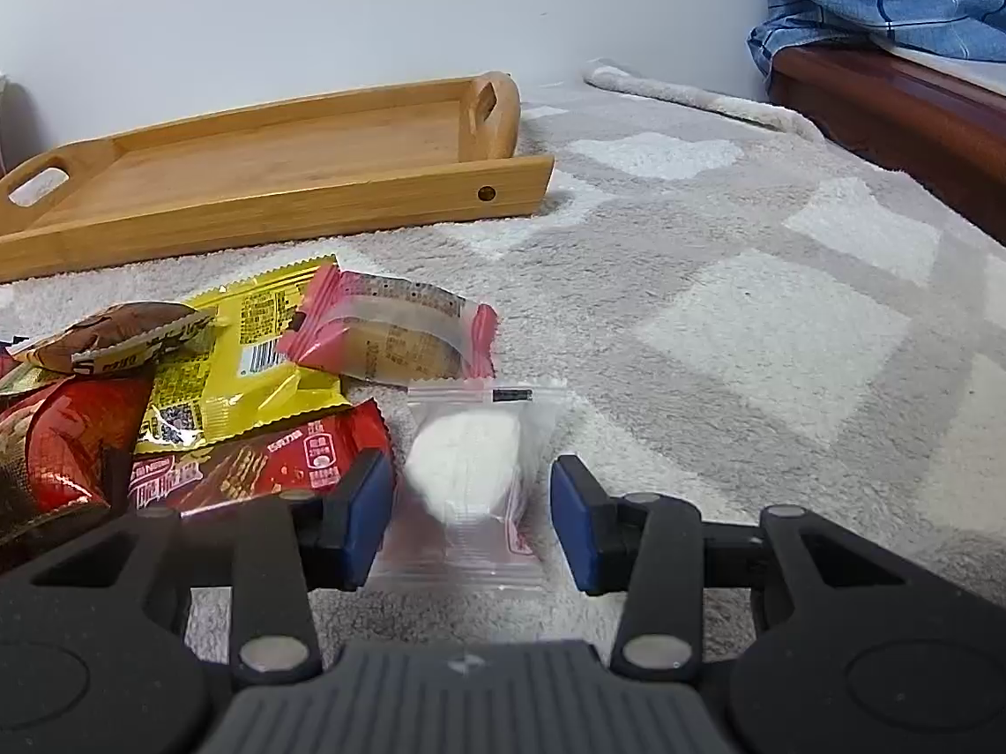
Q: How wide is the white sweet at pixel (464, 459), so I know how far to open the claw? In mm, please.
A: ~29 millimeters.
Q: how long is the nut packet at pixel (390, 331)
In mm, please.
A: ~64 millimeters.
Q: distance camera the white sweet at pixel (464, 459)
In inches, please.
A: ~6.5 inches.
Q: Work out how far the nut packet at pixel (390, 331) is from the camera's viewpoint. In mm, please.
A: ~202 millimeters.
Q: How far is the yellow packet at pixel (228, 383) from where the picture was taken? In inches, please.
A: ~7.8 inches.
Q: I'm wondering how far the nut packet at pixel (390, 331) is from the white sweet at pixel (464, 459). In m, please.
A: ~0.053 meters.
